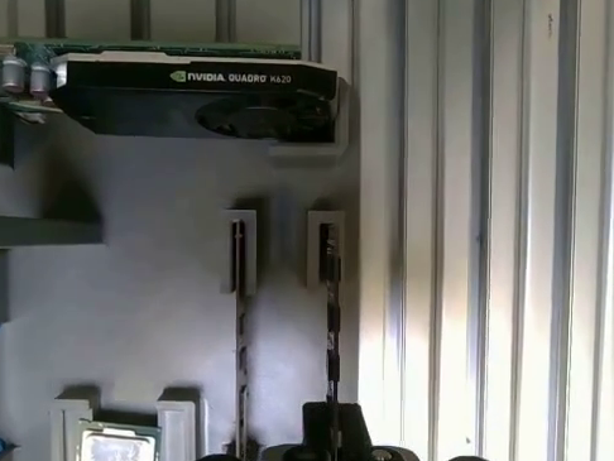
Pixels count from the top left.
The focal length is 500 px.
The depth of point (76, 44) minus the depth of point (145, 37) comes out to -7.8 centimetres.
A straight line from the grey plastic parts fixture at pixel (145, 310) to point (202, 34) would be 12.7 centimetres long.
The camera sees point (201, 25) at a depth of 23.0 centimetres.
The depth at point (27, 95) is 16.7 centimetres.
